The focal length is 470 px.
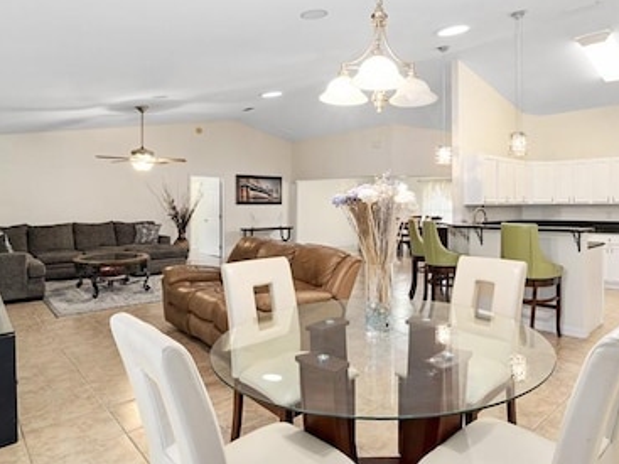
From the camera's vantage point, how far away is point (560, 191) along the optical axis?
261 inches

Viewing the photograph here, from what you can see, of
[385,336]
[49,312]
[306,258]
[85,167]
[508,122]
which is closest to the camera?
[385,336]

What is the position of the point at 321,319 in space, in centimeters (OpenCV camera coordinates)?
(8, 46, 253)

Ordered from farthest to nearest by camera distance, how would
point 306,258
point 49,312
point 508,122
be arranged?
point 508,122 → point 49,312 → point 306,258

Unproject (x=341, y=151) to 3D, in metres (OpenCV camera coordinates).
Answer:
(0.71, -1.67, 9.53)

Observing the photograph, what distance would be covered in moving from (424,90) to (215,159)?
7796 mm

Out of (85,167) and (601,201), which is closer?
(601,201)

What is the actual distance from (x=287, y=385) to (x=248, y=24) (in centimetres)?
258

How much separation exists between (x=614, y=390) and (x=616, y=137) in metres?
6.55

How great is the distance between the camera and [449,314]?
2443mm

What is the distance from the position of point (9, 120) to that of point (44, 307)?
7.93ft

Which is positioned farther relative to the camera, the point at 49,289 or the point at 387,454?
the point at 49,289

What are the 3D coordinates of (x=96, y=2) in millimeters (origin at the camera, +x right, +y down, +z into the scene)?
(-1135, -1260, 2687)

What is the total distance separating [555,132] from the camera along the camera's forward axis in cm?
682

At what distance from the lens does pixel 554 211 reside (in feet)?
22.9

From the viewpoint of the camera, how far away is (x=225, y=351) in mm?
2115

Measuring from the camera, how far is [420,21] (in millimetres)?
3684

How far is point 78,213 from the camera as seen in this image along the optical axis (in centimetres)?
867

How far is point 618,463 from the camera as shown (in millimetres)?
1372

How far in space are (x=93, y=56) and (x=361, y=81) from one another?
2.47 metres

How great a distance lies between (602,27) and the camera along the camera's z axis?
4257 mm

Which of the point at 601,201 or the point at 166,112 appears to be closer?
the point at 601,201

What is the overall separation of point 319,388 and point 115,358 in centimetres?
284
